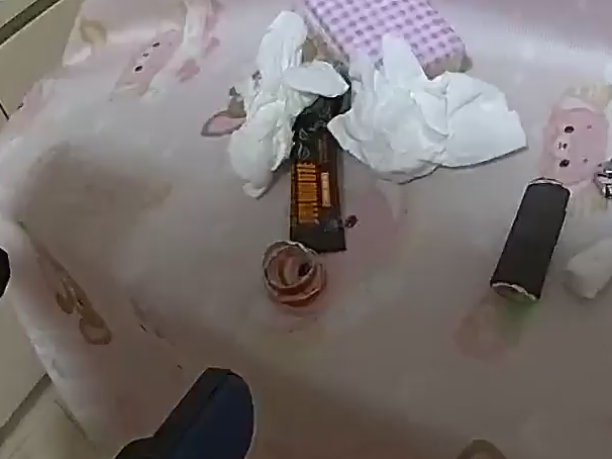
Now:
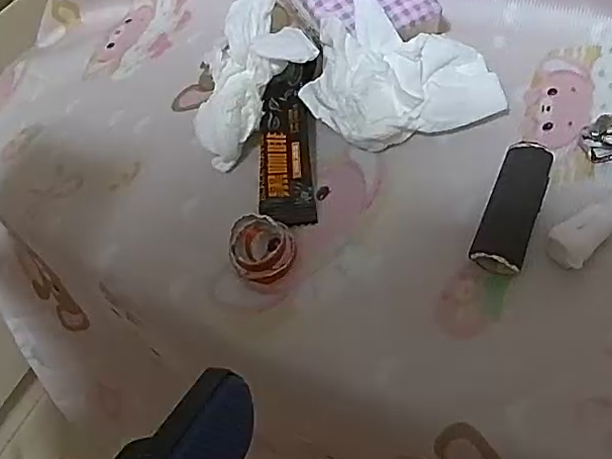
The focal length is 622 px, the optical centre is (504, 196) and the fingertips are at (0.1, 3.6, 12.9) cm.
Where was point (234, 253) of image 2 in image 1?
[267, 276]
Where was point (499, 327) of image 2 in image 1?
[517, 350]
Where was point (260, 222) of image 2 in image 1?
[291, 249]
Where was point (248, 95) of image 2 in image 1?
[279, 125]
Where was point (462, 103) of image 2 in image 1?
[484, 139]
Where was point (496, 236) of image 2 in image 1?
[516, 266]
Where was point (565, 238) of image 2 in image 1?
[580, 269]
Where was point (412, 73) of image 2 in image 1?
[437, 109]
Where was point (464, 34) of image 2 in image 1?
[485, 71]
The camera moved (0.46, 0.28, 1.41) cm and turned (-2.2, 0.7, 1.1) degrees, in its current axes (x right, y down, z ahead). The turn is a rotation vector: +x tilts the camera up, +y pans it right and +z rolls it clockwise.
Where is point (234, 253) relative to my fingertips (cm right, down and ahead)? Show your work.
Match in image 1: (267, 276)
Lens distortion: too large to triangulate
Depth by eye ≈ 20.7 cm
Right of the camera ≈ -9.7 cm
Down from the camera ≈ 2.0 cm
Offset = (right, down, depth) - fingertips = (-9.7, 2.0, 20.7) - (0.1, 3.6, 12.9) = (-9.8, -1.6, 7.8) cm
Between the fingers? no
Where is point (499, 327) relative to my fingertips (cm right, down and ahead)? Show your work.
Match in image 1: (517, 350)
Lens distortion: too large to triangulate
Depth by eye ≈ 19.0 cm
Right of the camera = (x - centre x) · depth / focal length = (499 - 504) · 19.0 / 622 = -0.2 cm
Down from the camera = (y - centre y) · depth / focal length = (327 - 196) · 19.0 / 622 = 4.0 cm
Offset = (right, down, depth) - fingertips = (-0.2, 4.0, 19.0) - (0.1, 3.6, 12.9) = (-0.3, 0.4, 6.1) cm
Between the fingers? no
